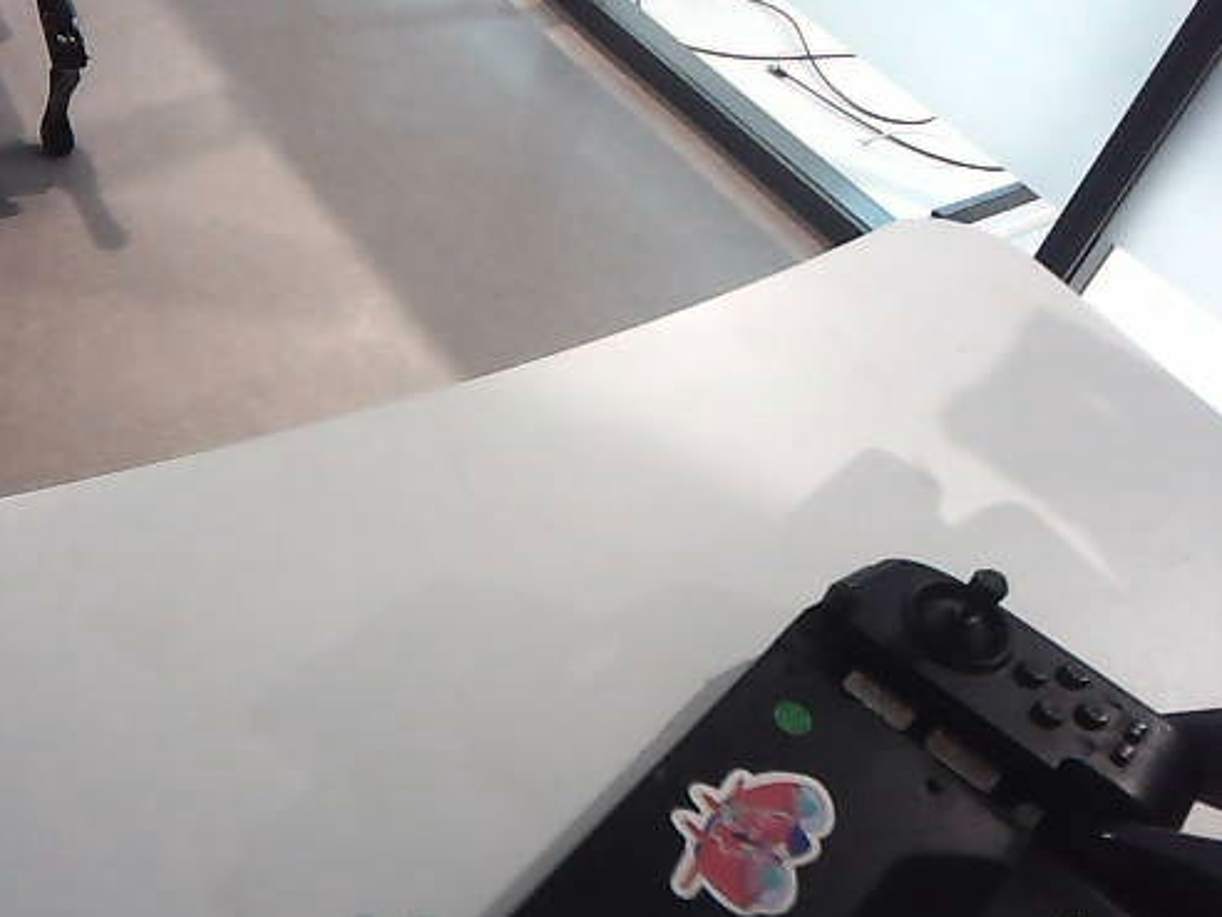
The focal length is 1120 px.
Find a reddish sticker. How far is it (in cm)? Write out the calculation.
Location: (758, 823)
Edges: (743, 915), (756, 777)
Span in the image = √((756 − 743)² + (915 − 777)²) = 139 px
Real span ≈ 3.6 cm
Depth = focal length × real span ÷ span in the image = 1120 × 3.6 ÷ 139 = 29.0 cm
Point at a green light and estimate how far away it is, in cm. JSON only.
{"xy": [791, 716], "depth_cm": 30.6}
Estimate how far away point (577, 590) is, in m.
0.357
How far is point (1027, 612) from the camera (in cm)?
38.6
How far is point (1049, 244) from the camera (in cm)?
145.4
